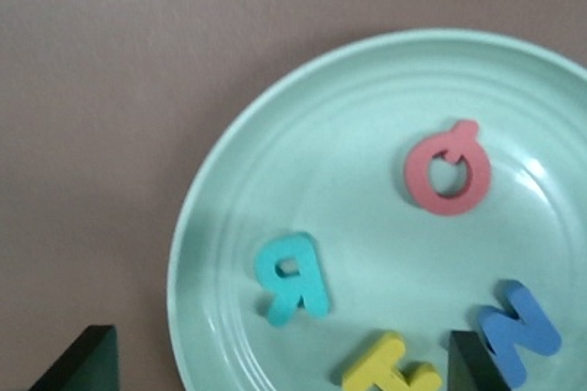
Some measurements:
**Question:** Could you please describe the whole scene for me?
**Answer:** A round mint green plate sits on a plain brownish surface, partly cut off by the edge of the photo. On it are several colourful letter-shaped pieces, in pinkish red, turquoise, yellow and blue. Two dark gripper tips show at the bottom edge.

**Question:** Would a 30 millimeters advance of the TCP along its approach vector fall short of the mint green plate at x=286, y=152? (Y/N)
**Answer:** Y.

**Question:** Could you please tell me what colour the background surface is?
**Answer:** Greyish brown

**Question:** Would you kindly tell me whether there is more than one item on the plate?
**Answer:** Yes, there is more than one item on the plate.

